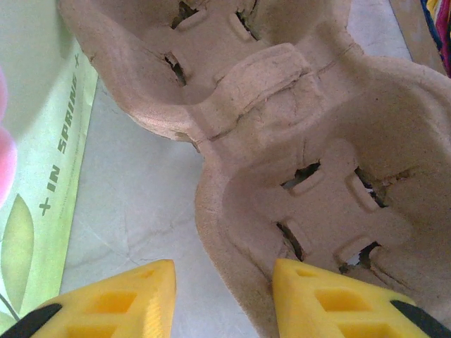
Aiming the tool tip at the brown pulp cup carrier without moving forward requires 4.0 centimeters right and 3.5 centimeters up.
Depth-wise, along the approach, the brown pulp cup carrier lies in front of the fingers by 3.7 centimeters.
